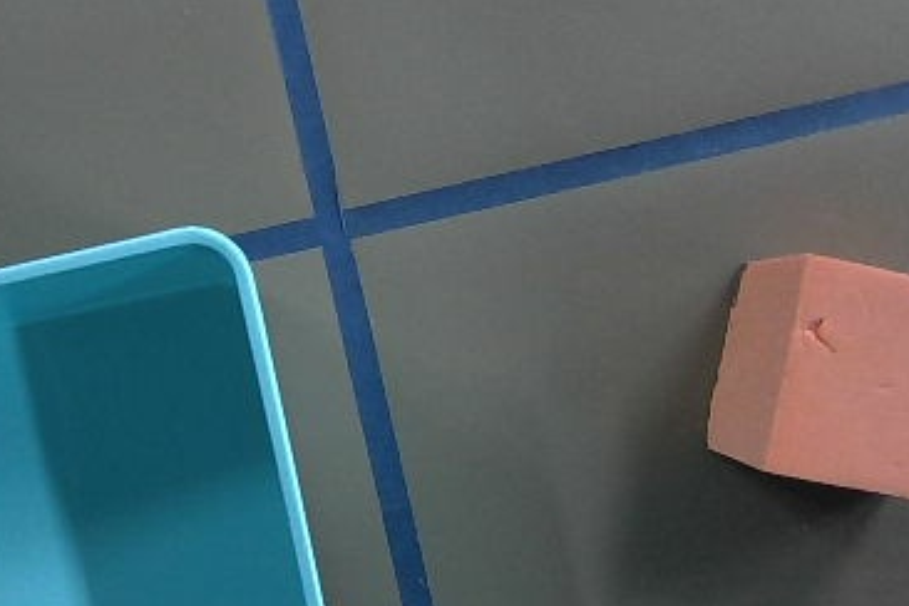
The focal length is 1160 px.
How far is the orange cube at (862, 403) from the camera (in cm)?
31.4
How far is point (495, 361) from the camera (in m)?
0.373
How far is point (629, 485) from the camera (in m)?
0.373
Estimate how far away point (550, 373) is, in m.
0.373
